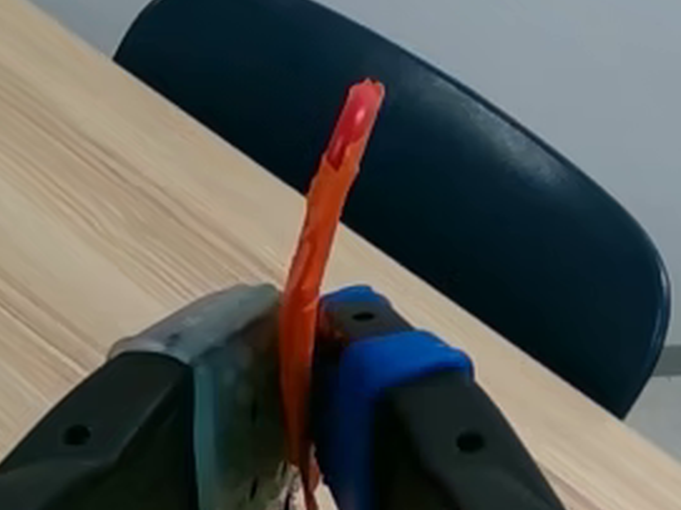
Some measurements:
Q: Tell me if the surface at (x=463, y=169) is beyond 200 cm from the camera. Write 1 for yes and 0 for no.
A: 0
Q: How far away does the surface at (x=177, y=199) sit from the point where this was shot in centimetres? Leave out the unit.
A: 61.7
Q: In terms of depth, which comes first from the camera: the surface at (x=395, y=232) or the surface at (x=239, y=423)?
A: surface at (x=239, y=423)
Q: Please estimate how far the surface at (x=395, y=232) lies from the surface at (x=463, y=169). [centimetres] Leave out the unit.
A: 6.3
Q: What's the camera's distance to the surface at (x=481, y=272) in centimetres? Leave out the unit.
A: 65.3
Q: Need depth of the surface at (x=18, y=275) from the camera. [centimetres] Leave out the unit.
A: 53.1
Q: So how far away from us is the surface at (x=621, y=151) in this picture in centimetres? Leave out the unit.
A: 135.0
